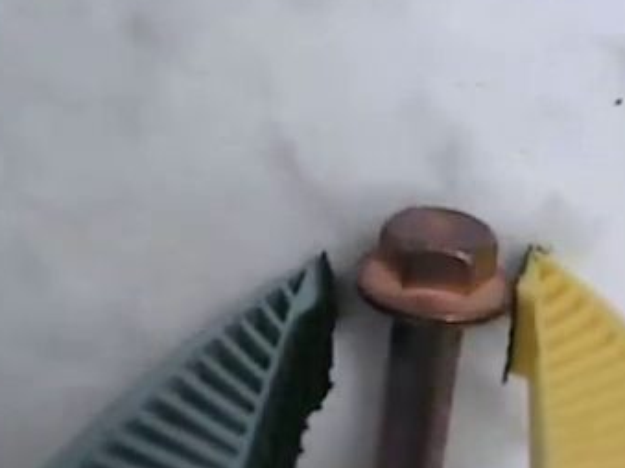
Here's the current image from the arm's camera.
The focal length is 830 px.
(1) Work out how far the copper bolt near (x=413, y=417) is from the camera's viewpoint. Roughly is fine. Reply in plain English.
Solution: Along the camera's viewing axis, the copper bolt near (x=413, y=417) is 0.12 m out.
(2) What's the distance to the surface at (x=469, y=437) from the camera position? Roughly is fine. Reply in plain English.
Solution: The distance between the lens and the surface at (x=469, y=437) is 0.14 m.
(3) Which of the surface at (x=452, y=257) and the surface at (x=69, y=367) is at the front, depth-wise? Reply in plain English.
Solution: Of the surface at (x=452, y=257) and the surface at (x=69, y=367), the lower depth value goes to the surface at (x=452, y=257).
